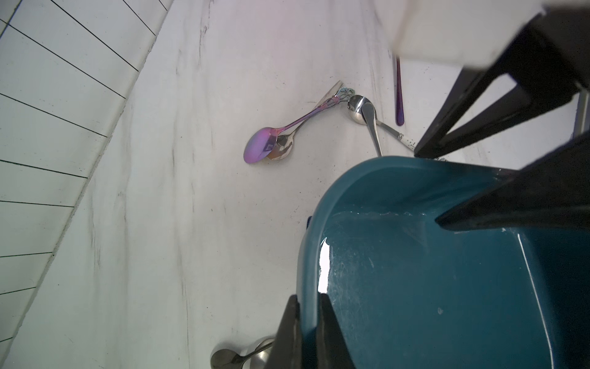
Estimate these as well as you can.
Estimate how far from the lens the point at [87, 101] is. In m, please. 0.329
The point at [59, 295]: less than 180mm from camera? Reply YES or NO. NO
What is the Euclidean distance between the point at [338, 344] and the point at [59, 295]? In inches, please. 19.0
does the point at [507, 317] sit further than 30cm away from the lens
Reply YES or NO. NO
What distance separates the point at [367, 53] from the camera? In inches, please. 13.2
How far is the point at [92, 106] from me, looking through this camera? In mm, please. 337
